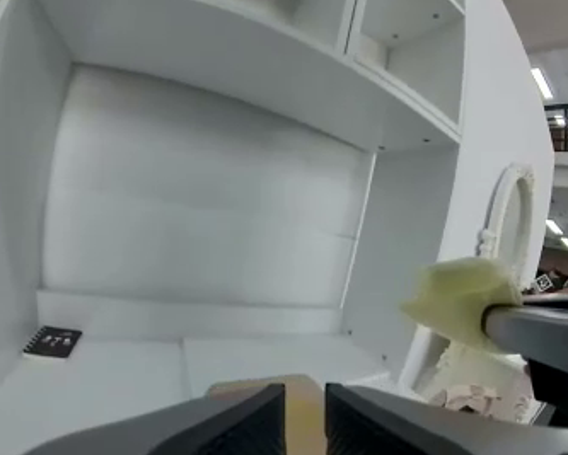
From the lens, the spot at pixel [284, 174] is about 58cm away.
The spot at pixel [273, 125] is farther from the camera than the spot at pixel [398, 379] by 11cm.
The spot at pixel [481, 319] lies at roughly 14cm from the camera.
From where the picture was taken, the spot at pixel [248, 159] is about 55cm away.
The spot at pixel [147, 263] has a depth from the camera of 48cm.
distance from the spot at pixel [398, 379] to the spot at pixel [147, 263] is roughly 57cm
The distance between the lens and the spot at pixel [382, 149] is 60cm.
